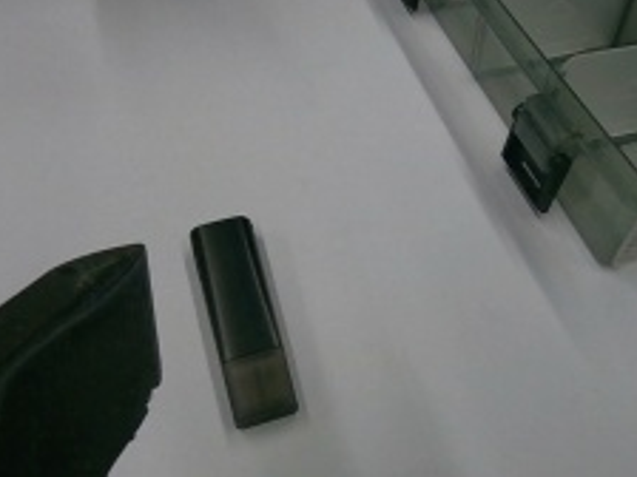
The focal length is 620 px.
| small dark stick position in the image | column 243, row 319 |
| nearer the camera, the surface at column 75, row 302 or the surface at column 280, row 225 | surface at column 75, row 302 |
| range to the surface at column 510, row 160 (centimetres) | 20.3 |
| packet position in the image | packet not visible |
